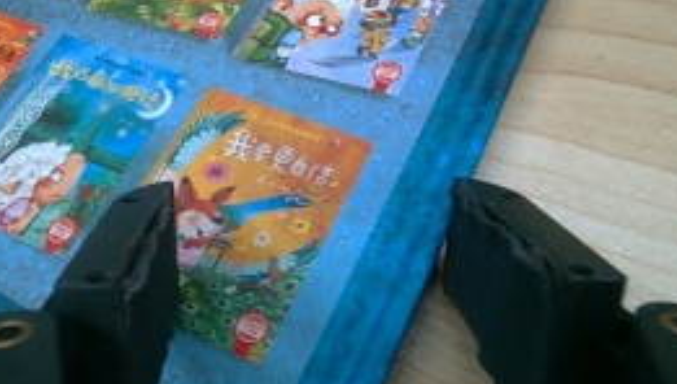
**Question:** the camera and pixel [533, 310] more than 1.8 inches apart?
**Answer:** Yes

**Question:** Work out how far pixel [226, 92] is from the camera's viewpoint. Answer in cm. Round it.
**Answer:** 13 centimeters

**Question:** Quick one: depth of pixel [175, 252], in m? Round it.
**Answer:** 0.10 meters

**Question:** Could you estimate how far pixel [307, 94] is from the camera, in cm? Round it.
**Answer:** 13 centimeters

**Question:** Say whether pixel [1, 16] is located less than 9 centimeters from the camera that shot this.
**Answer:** No

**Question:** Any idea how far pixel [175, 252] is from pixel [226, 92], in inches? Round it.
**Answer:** 2 inches

